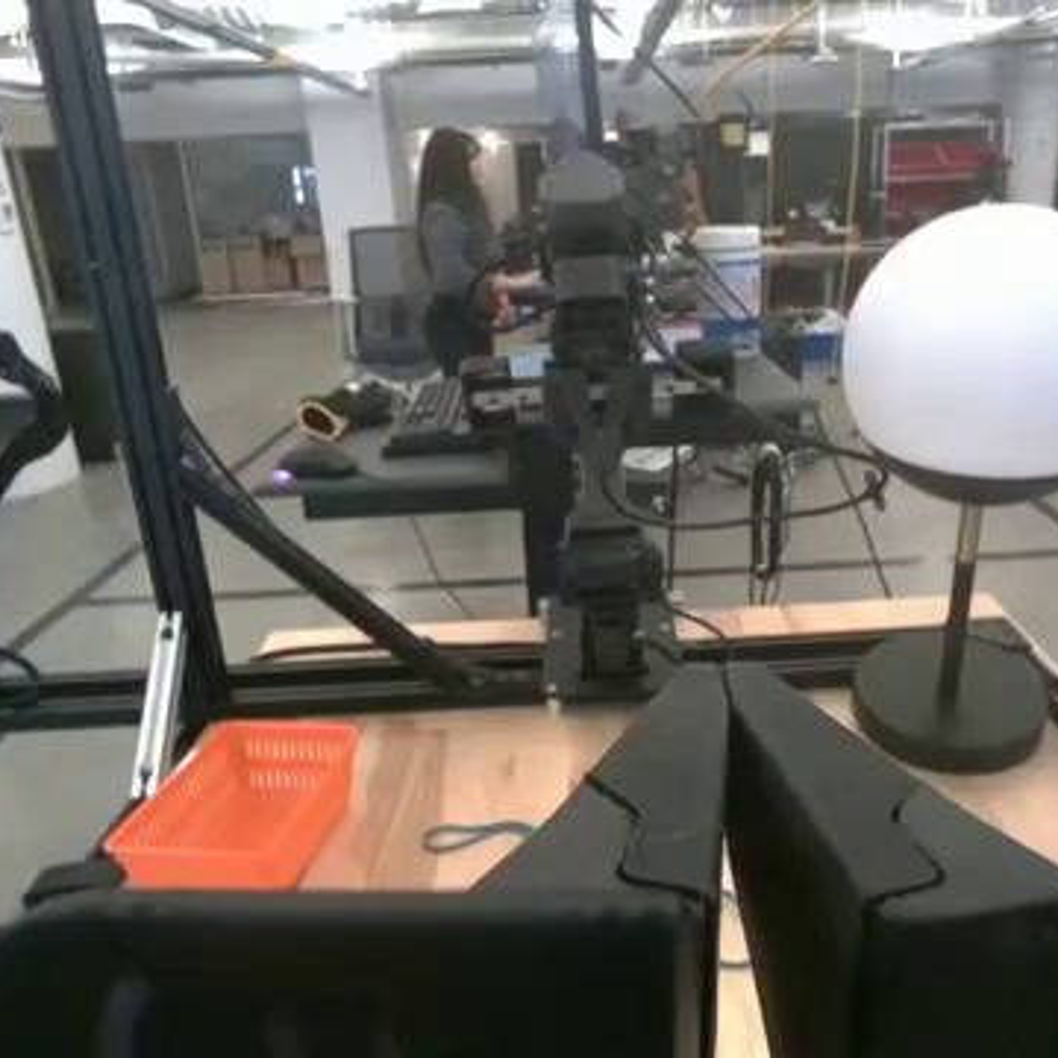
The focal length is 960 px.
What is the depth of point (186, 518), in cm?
77.6
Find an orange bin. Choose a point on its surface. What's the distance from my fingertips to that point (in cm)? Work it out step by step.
Where the fingertips would meet: pixel (721, 699), depth ≈ 10.9 cm
Orange bin: pixel (236, 821), depth ≈ 69.2 cm
Forward = object depth − fingertip depth = 69.2 − 10.9 = 58.3 cm
Right of the fingertips ≈ -29.6 cm
Down from the fingertips ≈ 18.9 cm
Total distance = √(forward² + right² + down²) = √(58.3² + (-29.6)² + 18.9²) = 68.1 cm
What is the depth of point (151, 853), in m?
0.588
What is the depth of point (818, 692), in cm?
84.2
